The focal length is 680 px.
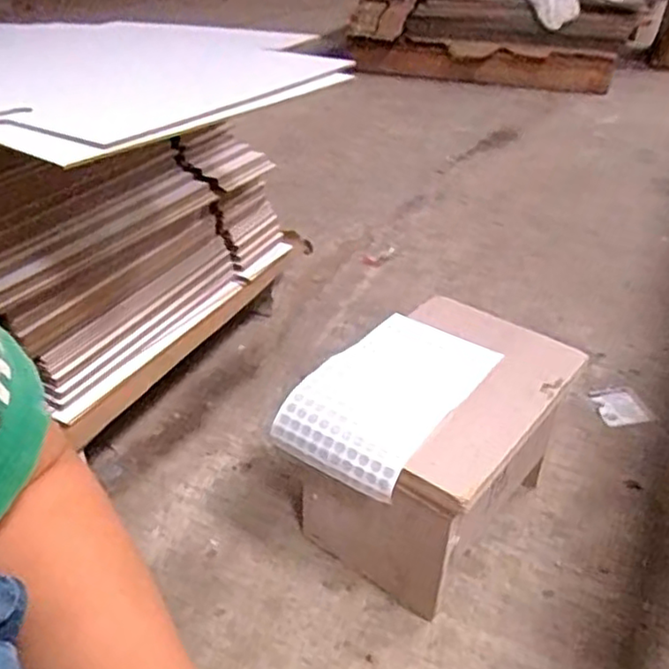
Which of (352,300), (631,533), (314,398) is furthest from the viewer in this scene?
(352,300)

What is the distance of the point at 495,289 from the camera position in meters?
1.19

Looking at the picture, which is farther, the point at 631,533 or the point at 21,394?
the point at 631,533

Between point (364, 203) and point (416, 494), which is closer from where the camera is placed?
point (416, 494)

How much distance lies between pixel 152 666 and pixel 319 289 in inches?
38.91

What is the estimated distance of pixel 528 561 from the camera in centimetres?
69.5

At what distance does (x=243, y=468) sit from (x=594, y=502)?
402mm

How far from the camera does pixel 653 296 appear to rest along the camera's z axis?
1.16 metres

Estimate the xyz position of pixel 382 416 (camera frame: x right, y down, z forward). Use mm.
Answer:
(42, 71, 595)

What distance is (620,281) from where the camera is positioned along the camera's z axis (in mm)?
1218

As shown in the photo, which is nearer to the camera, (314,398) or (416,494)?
(416,494)

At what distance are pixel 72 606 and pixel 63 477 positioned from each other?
65 mm

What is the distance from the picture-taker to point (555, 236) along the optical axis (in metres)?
1.42

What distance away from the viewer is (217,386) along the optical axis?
0.93m

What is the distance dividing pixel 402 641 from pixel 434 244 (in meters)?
0.90

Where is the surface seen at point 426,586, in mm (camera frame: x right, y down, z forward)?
(83, 227, 614)

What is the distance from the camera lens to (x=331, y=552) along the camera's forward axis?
0.69 m

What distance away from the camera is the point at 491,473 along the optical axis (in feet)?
1.79

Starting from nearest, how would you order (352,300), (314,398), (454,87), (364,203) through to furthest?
(314,398) → (352,300) → (364,203) → (454,87)

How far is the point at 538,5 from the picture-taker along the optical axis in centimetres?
244.0

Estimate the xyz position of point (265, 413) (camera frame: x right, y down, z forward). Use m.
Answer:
(-0.090, 0.103, 0.889)

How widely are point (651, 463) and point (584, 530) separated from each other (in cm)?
14.6

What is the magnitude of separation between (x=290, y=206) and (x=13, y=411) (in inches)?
52.70
